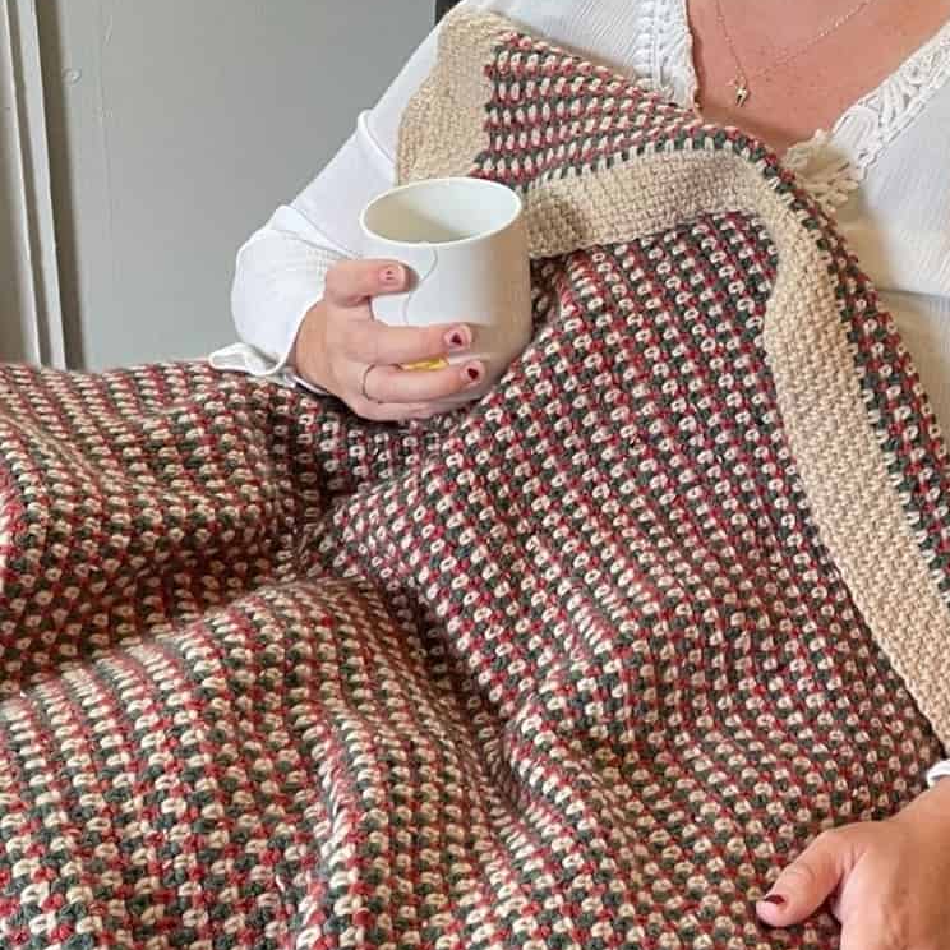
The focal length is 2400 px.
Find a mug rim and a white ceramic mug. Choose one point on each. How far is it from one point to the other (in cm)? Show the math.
Mug rim: pixel (442, 181), depth ≈ 126.2 cm
White ceramic mug: pixel (457, 264), depth ≈ 119.6 cm
Difference in the image plane ≈ 5.3 cm
Depth difference = 126.2 - 119.6 = 6.6 cm
Distance = sqrt(difference in the image plane^2 + depth difference^2) = sqrt(5.3^2 + 6.6^2) = 8.5 cm
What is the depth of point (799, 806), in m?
1.18
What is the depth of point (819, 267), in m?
1.23
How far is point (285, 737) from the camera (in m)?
1.14
